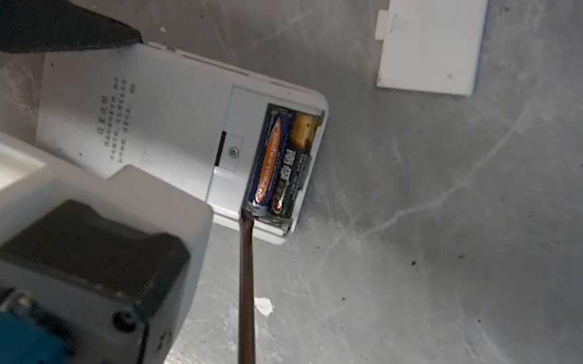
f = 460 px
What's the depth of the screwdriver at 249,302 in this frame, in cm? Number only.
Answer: 14.6
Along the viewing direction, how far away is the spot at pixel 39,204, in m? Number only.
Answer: 0.083
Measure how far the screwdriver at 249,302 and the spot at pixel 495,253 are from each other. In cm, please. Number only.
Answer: 11.3
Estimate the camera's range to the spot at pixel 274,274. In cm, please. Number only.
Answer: 20.6
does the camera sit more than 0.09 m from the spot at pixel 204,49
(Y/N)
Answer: Y
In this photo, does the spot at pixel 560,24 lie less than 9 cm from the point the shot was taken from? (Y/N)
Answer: N
